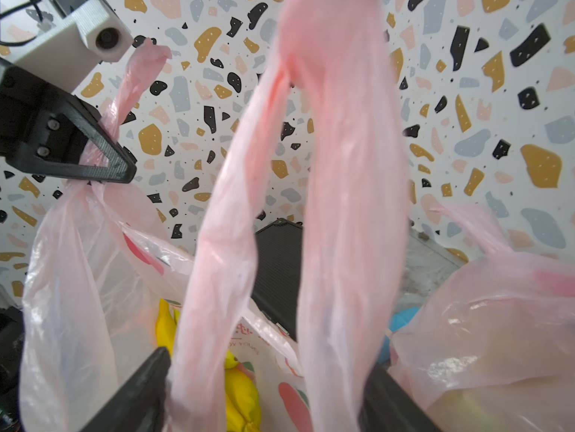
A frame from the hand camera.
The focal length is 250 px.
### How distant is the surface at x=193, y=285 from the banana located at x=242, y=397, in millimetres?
Approx. 268 mm.

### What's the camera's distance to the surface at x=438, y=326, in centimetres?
Approx. 24.5 cm.

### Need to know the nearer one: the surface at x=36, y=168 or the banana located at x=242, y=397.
The surface at x=36, y=168.

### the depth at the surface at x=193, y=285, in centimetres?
Approx. 7.9 cm.

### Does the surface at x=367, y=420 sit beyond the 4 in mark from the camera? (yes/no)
No.

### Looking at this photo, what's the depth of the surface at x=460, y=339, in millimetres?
Approx. 225 mm.

